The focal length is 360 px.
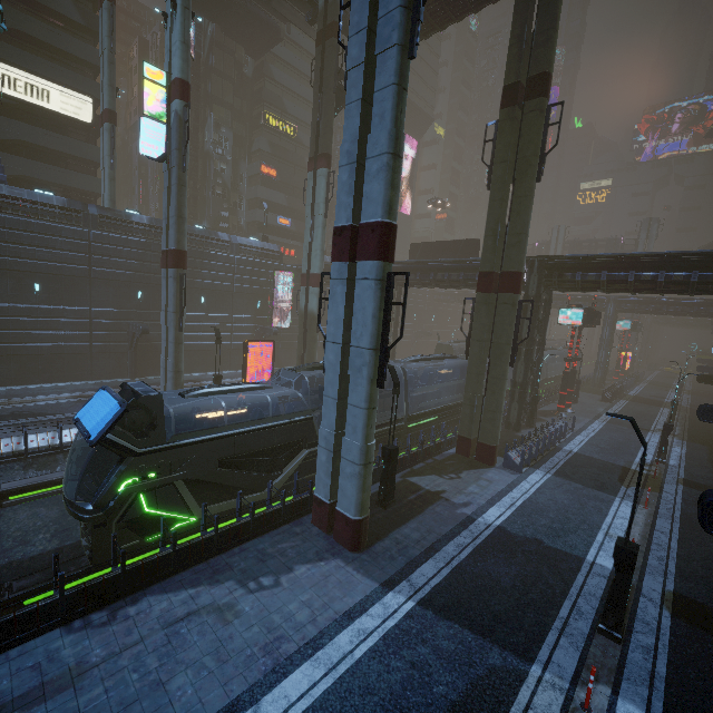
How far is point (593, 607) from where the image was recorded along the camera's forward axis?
33.0 ft

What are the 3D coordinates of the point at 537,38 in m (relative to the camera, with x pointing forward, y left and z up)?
(16.55, -8.40, 14.76)

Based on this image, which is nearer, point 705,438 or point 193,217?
point 705,438

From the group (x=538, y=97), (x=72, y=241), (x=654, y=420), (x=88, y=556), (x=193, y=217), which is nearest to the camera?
(x=88, y=556)

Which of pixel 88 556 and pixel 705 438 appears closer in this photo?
pixel 88 556

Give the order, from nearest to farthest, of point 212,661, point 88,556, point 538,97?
point 212,661 < point 88,556 < point 538,97

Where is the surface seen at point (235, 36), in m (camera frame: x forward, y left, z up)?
(42.09, 14.27, 37.82)

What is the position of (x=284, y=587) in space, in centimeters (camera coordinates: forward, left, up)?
(980, 197, -635)

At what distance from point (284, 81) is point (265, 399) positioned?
50.0 metres

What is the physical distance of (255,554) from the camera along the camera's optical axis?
1098cm

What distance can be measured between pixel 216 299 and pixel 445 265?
22.4m

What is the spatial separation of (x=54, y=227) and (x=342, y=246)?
88.9 ft

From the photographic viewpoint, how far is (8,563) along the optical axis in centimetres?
1120

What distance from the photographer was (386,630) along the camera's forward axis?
28.8 ft

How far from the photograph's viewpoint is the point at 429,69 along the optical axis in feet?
218

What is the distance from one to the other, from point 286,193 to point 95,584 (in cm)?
5107

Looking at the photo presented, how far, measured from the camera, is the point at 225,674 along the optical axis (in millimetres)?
7410

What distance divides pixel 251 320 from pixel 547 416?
99.6 ft

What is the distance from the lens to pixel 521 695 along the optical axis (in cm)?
750

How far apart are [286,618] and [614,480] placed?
18079 mm

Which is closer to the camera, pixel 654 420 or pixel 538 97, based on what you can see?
pixel 538 97

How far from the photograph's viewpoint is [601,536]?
13.5 m

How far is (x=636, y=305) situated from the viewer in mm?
43875
